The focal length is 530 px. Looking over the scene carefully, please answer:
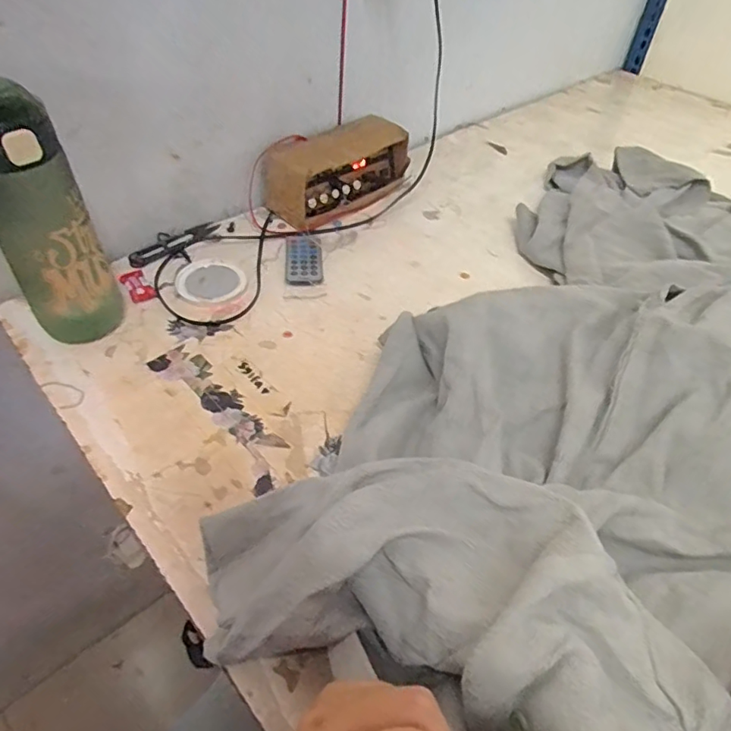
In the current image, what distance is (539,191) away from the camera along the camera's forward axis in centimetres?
73.7

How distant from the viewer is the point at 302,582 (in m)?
0.289

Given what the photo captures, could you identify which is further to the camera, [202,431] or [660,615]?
[202,431]

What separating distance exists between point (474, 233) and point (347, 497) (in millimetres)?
447

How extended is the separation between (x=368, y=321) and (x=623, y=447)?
263 millimetres

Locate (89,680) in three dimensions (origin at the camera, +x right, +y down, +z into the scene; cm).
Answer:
(-49.5, 56.5, 95.5)

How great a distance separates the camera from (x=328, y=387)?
48.7 centimetres

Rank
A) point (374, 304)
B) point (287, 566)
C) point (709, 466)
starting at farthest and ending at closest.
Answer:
point (374, 304) → point (709, 466) → point (287, 566)

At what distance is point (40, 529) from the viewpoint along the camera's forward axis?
0.762 metres

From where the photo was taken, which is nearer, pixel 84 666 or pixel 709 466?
pixel 709 466

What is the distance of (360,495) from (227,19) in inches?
19.45

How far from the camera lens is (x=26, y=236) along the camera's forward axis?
414 millimetres

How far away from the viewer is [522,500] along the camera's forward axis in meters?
0.314

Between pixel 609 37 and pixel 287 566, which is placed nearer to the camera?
pixel 287 566

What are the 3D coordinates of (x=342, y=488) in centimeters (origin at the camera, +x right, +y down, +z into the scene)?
(-1.5, 7.8, 33.8)

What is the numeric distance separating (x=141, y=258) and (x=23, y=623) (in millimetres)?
668

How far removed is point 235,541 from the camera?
1.115ft

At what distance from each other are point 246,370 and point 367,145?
33.3 cm

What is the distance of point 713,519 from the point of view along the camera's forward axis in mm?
407

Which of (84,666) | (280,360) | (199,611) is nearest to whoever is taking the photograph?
(199,611)

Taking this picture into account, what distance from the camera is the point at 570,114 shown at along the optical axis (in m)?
0.921

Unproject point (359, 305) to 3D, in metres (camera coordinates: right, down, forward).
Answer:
(-0.006, -0.063, 0.563)

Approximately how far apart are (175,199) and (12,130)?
0.804ft
